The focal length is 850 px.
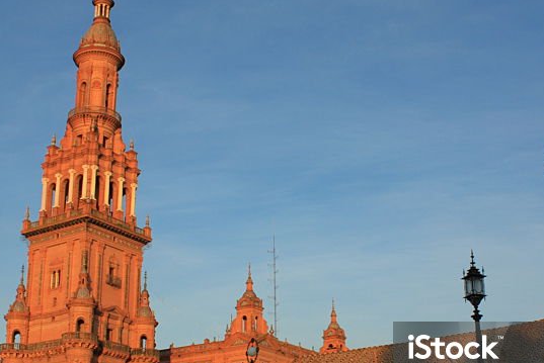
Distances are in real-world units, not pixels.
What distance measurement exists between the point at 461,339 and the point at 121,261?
101 feet

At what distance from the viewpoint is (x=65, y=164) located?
77552 mm

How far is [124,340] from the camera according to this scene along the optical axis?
7360 cm

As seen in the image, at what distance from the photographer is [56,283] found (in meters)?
73.1

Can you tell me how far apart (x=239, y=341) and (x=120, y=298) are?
11.9 meters

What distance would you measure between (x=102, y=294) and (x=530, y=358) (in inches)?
1405

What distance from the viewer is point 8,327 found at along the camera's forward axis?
72050 mm

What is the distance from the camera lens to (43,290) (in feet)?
241

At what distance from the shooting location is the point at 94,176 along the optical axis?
76145 mm

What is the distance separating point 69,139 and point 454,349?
39.8 meters

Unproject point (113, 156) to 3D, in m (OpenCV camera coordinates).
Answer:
(-14.59, -2.28, 79.08)

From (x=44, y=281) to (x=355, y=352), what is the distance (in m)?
28.5

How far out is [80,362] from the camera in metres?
66.5

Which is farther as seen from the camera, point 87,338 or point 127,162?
point 127,162

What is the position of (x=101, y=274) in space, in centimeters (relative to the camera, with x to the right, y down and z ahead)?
(-1470, 808, 7315)

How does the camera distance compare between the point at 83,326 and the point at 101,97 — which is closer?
the point at 83,326

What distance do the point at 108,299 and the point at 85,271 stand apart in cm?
411

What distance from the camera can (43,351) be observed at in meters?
69.5

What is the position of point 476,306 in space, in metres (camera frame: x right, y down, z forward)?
(6.88, 4.22, 28.09)

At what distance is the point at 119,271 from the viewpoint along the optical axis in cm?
7538
